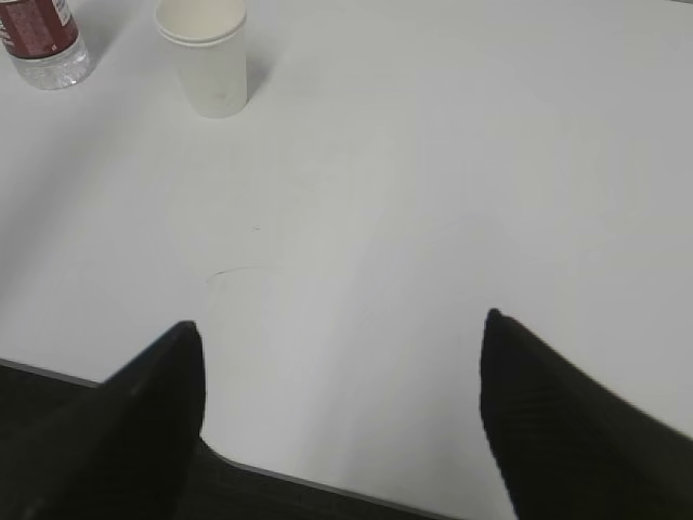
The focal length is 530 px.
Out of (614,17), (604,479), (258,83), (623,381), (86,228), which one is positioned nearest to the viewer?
(604,479)

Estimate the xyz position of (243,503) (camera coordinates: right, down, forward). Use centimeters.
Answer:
(-6.0, 14.9, 30.3)

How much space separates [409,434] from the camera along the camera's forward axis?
1.073ft

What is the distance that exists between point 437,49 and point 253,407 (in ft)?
1.330

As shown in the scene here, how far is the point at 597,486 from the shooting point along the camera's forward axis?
0.074 meters

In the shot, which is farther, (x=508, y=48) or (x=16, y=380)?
(x=508, y=48)

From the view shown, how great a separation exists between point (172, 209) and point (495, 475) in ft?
0.975

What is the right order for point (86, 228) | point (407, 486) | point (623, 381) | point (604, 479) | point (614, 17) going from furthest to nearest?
point (614, 17) → point (86, 228) → point (623, 381) → point (407, 486) → point (604, 479)

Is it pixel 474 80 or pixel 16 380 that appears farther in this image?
pixel 474 80

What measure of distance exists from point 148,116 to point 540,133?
1.163ft

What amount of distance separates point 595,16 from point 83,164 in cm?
55.2

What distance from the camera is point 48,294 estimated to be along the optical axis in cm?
37.4

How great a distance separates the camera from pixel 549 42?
568mm

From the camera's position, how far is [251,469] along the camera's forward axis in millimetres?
313

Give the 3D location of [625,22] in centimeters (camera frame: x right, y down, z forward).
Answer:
(30.7, -24.3, 59.6)

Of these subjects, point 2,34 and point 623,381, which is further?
point 2,34

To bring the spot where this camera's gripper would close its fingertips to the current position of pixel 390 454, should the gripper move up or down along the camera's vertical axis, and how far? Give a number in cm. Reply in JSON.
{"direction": "down", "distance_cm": 10.3}

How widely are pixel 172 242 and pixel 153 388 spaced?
1.086 feet

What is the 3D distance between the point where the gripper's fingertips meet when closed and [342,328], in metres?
0.248

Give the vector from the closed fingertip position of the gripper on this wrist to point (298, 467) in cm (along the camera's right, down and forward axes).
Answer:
(-2.9, 10.8, 19.3)

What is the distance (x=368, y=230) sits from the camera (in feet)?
1.366

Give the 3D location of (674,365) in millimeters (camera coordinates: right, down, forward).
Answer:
(219, 84, 360)

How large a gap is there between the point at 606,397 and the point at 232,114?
17.52 inches

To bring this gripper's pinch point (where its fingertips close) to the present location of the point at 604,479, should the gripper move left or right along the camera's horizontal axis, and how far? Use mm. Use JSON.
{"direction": "right", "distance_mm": 36}

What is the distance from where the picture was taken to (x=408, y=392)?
0.342 metres

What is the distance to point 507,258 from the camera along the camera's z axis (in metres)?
0.406

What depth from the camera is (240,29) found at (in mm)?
429
